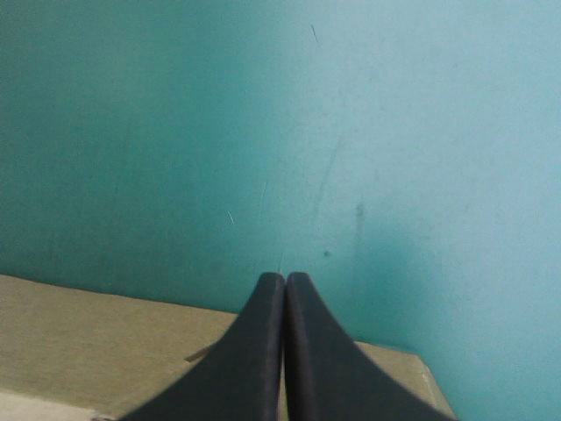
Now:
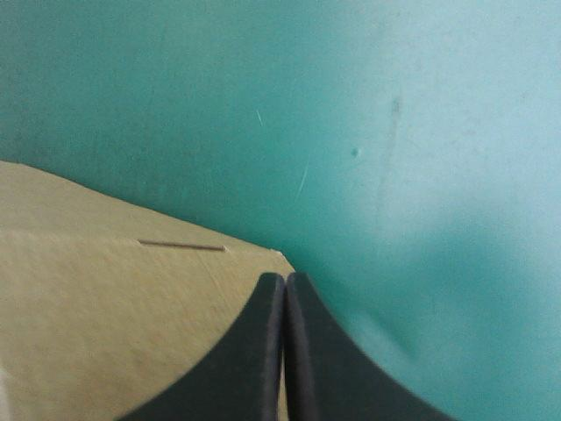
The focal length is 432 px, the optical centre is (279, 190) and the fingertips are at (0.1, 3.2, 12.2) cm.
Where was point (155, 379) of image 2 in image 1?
out of view
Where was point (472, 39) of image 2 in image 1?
[420, 155]
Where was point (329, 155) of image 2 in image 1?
[302, 255]
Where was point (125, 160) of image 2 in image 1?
[88, 258]
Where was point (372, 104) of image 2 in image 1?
[339, 209]
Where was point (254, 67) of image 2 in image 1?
[219, 171]
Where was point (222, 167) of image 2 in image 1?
[196, 266]
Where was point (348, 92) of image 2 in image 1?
[315, 198]
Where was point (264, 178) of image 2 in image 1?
[241, 277]
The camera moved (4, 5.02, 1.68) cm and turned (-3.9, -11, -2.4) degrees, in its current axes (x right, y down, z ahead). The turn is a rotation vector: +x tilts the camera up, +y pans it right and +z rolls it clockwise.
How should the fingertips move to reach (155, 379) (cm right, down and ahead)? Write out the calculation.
In image 1: out of view, so can't triangulate
Depth by eye ≈ 13.5 cm
Right of the camera = (x - centre x) · depth / focal length = (155 - 279) · 13.5 / 432 = -3.9 cm
Down from the camera = (y - centre y) · depth / focal length = (379 - 190) · 13.5 / 432 = 5.9 cm
Offset = (right, down, depth) - fingertips = (-3.9, 5.9, 13.5) - (0.1, 3.2, 12.2) = (-4.0, 2.7, 1.3) cm
Is that point where the fingertips would close? no
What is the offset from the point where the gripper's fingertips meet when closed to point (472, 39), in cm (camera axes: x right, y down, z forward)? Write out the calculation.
In image 1: (420, 155)
Lens distortion: small
With the camera's turn undone = (420, 155) rotated by (3.9, 11, 2.4) degrees = (523, 129)
Shift in y = 129 - 39 = 90 px
Pixels from centre = 129 - 190 = -61 px
Depth = (focal length · move down - pixels from centre · move ahead) / shift = (432 · 5.02 - (-61) · 1.68) / 90 = (2168.64 - (-102.48)) / 90 = 2271.12 / 90 = 25.2 cm
Right of the camera ≈ 11.1 cm
Down from the camera ≈ -8.7 cm
Offset = (right, down, depth) - fingertips = (11.1, -8.7, 25.2) - (0.1, 3.2, 12.2) = (11.0, -11.9, 13.0) cm
Is that point where the fingertips would close? no
